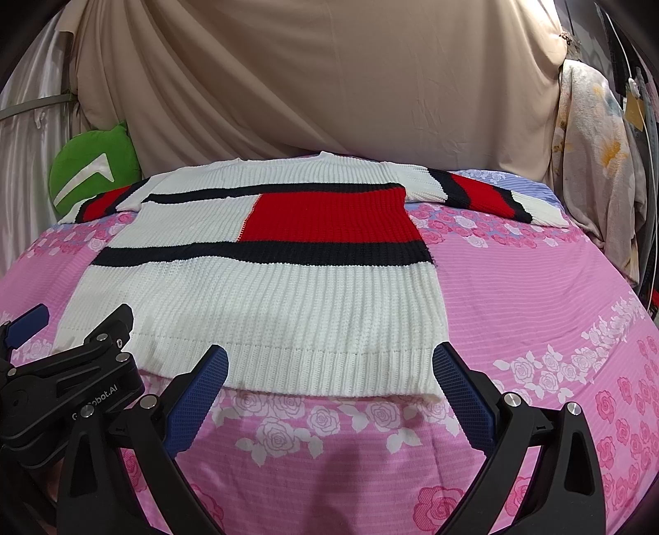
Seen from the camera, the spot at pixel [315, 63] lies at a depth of 16in.
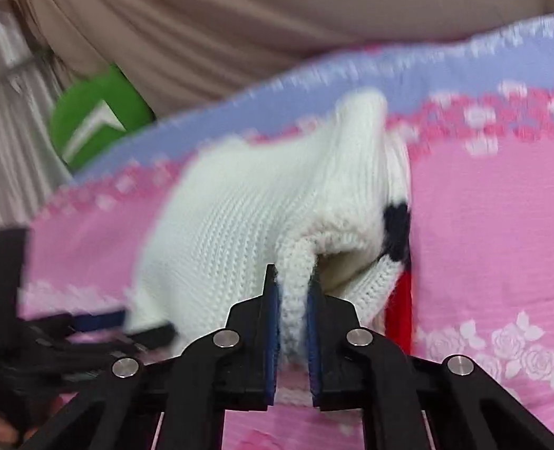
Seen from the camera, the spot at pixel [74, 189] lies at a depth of 29in.
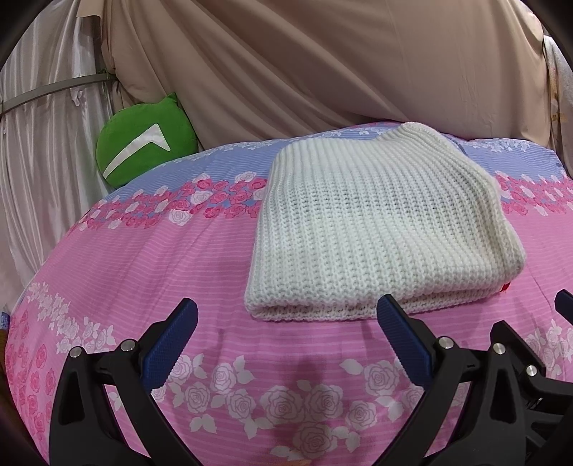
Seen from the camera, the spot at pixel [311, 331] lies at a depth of 6in.
